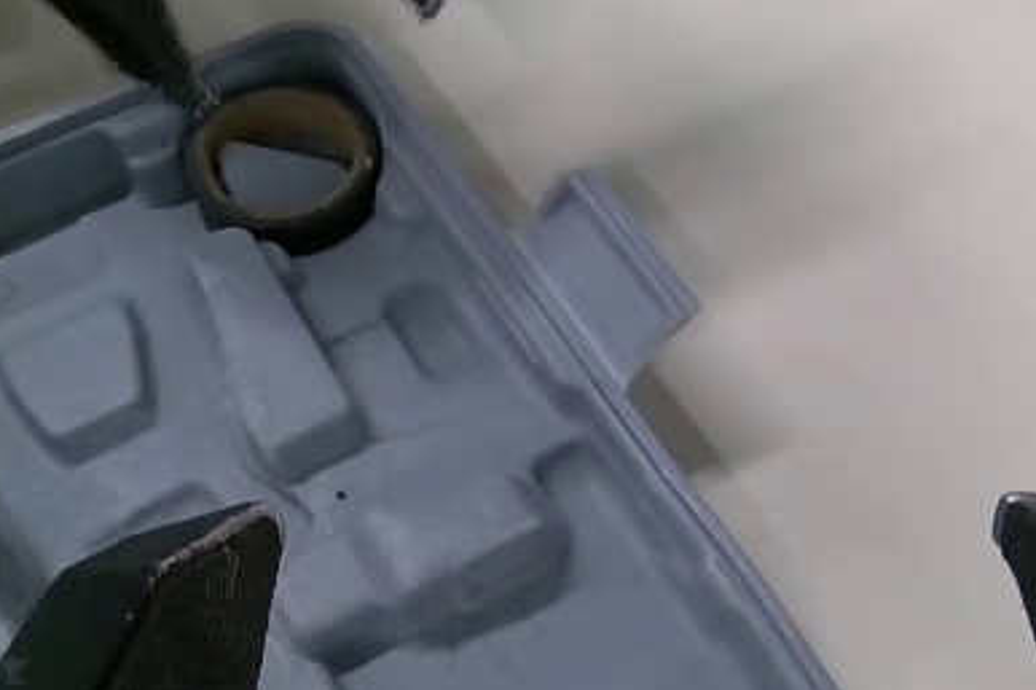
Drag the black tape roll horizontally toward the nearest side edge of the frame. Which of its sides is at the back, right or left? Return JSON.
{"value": "right"}

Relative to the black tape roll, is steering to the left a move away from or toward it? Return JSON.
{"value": "toward"}

